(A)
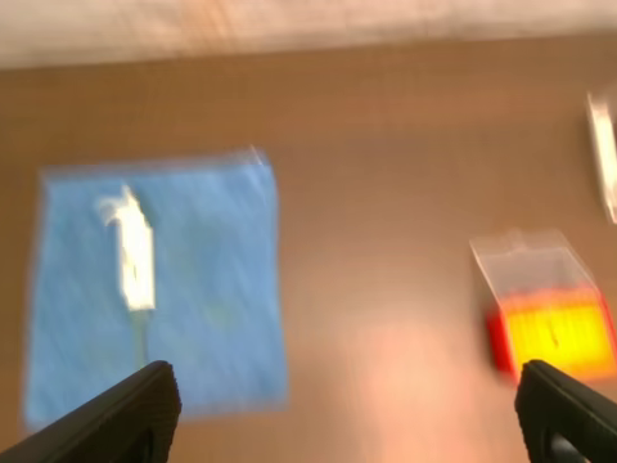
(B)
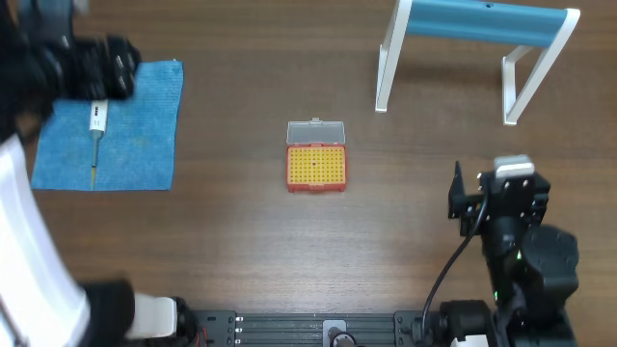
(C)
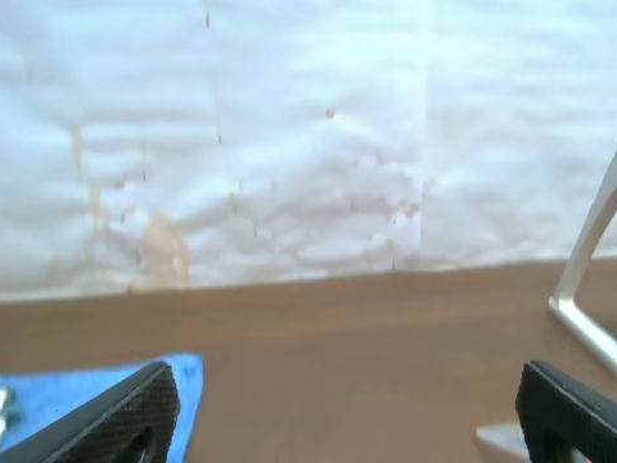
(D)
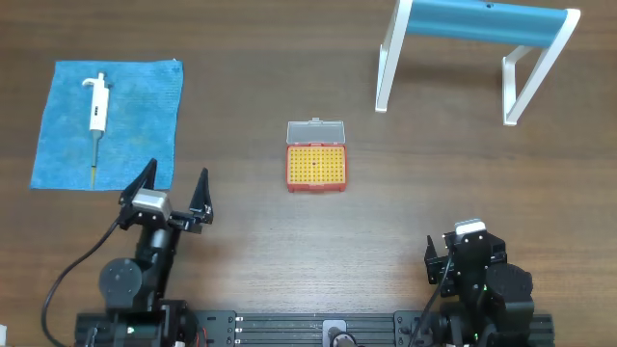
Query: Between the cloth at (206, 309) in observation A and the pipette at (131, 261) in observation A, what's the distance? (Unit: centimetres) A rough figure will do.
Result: 11 centimeters.
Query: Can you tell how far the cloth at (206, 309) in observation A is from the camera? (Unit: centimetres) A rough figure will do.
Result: 51 centimeters.
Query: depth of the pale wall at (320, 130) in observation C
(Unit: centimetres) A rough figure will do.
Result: 60 centimeters.
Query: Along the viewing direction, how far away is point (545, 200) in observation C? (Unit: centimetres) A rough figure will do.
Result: 68 centimeters.
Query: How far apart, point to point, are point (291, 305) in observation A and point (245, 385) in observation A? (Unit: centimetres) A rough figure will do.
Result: 10 centimeters.
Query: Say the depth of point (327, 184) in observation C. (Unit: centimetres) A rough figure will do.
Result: 62 centimeters.
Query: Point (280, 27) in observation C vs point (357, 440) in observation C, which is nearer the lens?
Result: Point (357, 440) in observation C.
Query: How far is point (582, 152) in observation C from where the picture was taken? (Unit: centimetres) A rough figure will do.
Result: 66 centimeters.
